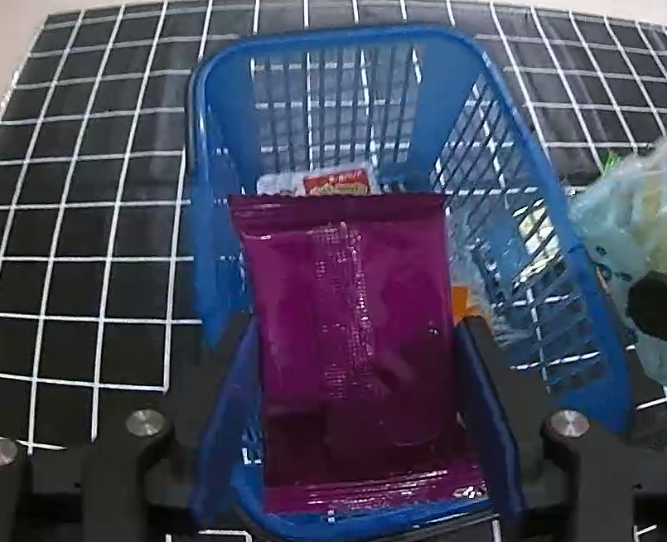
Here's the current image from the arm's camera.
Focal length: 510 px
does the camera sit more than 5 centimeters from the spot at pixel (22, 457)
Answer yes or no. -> yes
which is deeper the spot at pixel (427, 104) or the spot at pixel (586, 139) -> the spot at pixel (586, 139)
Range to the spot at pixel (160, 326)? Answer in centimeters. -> 33.0 centimeters
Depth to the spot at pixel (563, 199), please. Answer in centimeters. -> 23.1 centimeters
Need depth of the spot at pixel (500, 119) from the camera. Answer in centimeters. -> 26.6 centimeters
